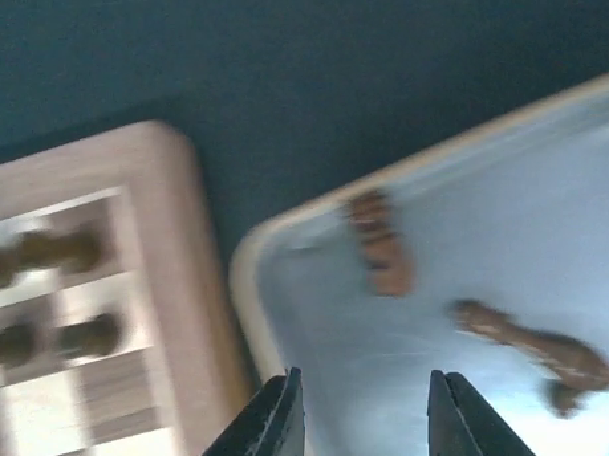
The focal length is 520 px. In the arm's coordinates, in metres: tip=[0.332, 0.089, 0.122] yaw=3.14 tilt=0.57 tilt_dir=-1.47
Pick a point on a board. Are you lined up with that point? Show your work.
Board: at (61, 444)
Spot straight below the gripper: (383, 336)
Error right in the picture ≈ -0.119 m
Error up in the picture ≈ -0.038 m
Picture right, in the arm's axes = (cos(yaw), sin(yaw)) = (cos(3.14), sin(3.14)) = (-1.000, 0.002)
Picture up, in the arm's axes = (-sin(yaw), cos(yaw)) = (-0.002, -1.000)
Move = error right * picture right + error up * picture up = -0.119 * (-1.000, 0.002) + (-0.038) * (-0.002, -1.000) = (0.119, 0.038) m
New position = tip + move = (0.332, 0.089) + (0.119, 0.038) = (0.451, 0.127) m
Distance to move = sqrt(0.119^2 + 0.038^2) = 0.125 m
Lined up (within 0.02 m)? 0.125 >= 0.02, so no
